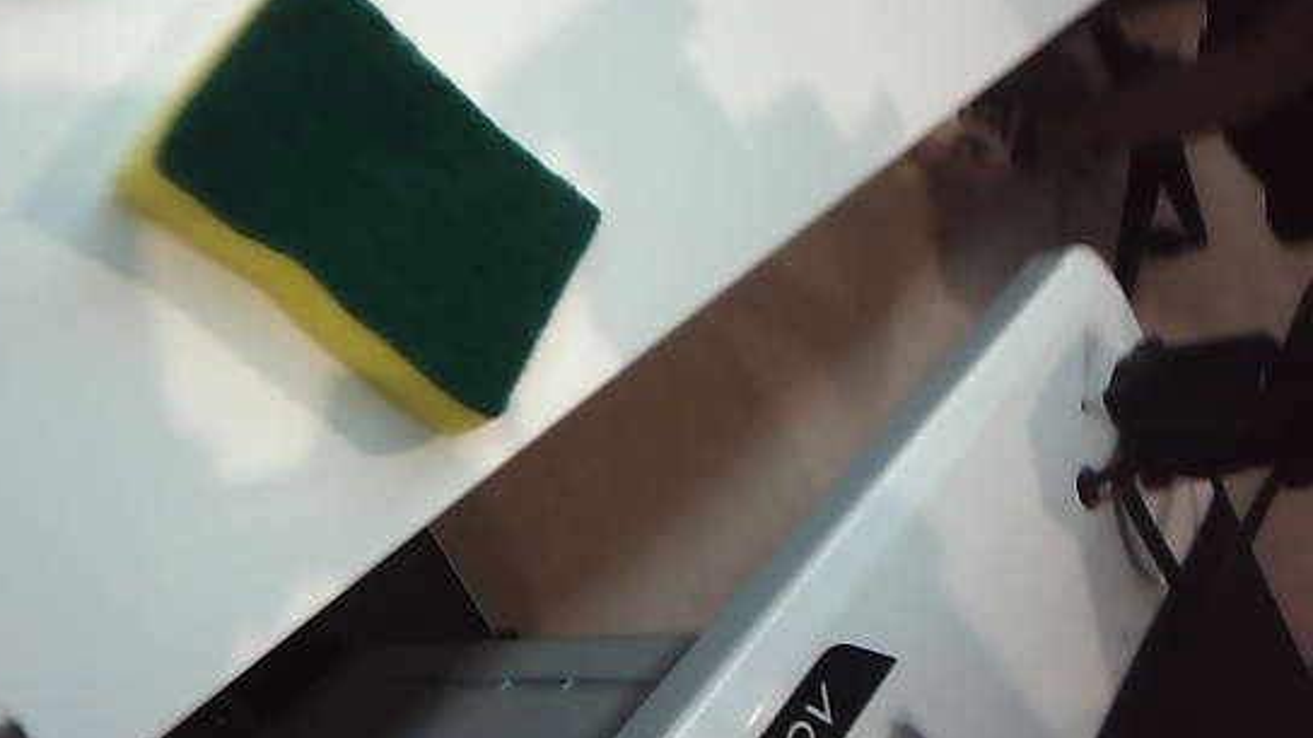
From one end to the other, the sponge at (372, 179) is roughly 10.2 cm.
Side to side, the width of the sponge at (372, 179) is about 7.0 cm.
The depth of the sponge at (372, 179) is 25.6 cm.
